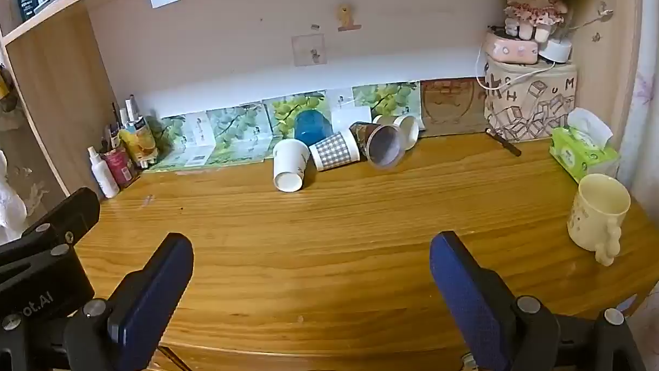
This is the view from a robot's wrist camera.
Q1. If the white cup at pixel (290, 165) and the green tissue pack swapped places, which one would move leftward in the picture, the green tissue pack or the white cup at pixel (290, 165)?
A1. the green tissue pack

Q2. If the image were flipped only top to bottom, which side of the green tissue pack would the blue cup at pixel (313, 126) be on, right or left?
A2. left

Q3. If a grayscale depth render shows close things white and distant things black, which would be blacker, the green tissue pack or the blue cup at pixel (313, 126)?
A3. the blue cup

